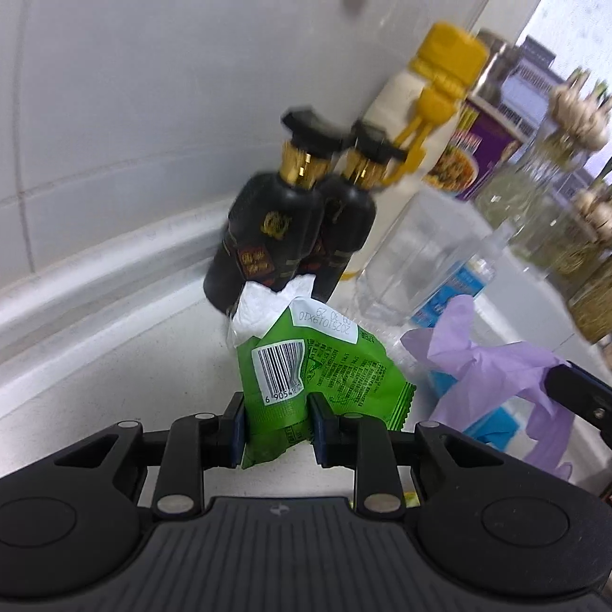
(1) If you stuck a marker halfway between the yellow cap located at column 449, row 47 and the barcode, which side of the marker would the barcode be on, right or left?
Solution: left
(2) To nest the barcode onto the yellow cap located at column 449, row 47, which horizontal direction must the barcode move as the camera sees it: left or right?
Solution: right
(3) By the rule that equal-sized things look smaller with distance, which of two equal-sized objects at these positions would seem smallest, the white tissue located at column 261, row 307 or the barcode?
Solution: the white tissue
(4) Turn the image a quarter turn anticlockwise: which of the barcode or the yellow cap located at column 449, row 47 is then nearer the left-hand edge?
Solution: the yellow cap
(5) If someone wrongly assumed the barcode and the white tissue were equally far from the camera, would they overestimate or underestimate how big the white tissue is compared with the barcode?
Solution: underestimate
